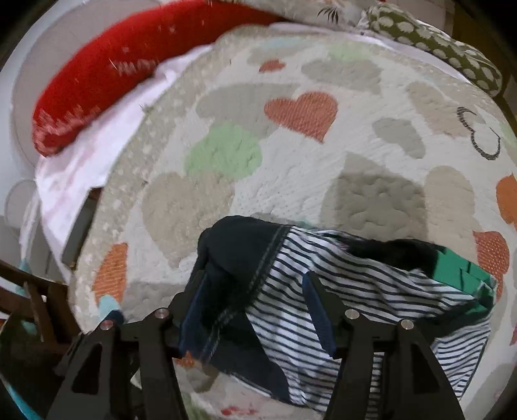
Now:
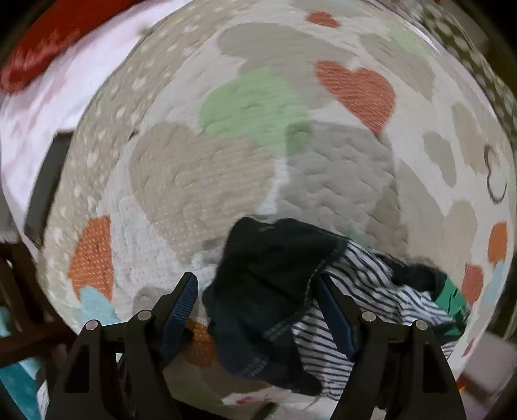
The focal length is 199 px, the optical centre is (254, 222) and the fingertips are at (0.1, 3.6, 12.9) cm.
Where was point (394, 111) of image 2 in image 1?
[337, 116]
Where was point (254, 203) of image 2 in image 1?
[220, 215]
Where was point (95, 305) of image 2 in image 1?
[109, 310]
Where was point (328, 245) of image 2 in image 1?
[269, 231]
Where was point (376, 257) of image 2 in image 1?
[325, 236]
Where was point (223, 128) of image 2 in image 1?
[199, 169]
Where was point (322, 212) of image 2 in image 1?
[275, 212]
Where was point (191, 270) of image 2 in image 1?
[178, 272]
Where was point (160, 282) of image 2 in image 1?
[157, 284]
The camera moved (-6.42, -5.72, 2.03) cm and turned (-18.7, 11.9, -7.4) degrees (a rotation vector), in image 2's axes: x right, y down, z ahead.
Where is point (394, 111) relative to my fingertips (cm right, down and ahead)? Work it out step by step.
Match in image 1: (337, 116)
Lens distortion: too large to triangulate
Estimated depth: about 14.0 cm
Right of the camera: about 14.1 cm
Down from the camera: about -11.2 cm
Offset = (right, down, depth) - fingertips = (14.1, -11.2, 14.0) - (0.1, 3.6, 12.9) = (14.0, -14.8, 1.1) cm
Between the fingers? no
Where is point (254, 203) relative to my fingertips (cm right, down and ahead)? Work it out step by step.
Match in image 1: (220, 215)
Lens distortion: small
Corrected for the turn = (220, 215) rotated by (18.7, -11.9, 7.4) degrees = (177, 136)
Parallax in x = 177 - 254 = -77 px
Pixels from centre = 177 - 254 = -77 px
Depth = (focal length * move right - pixels from centre * move ahead) / parallax = (199 * (-6.42) - (-77) * 2.03) / (-77) = (-1277.58 - (-156.31)) / (-77) = -1121.27 / (-77) = 14.6 cm
Right of the camera = (x - centre x) * depth / focal length = (254 - 254) * 14.6 / 199 = 0.0 cm
Down from the camera = (y - centre y) * depth / focal length = (203 - 222) * 14.6 / 199 = -1.4 cm
Offset = (right, down, depth) - fingertips = (0.0, -1.4, 14.6) - (0.1, 3.6, 12.9) = (-0.1, -5.0, 1.7) cm
Between the fingers? no
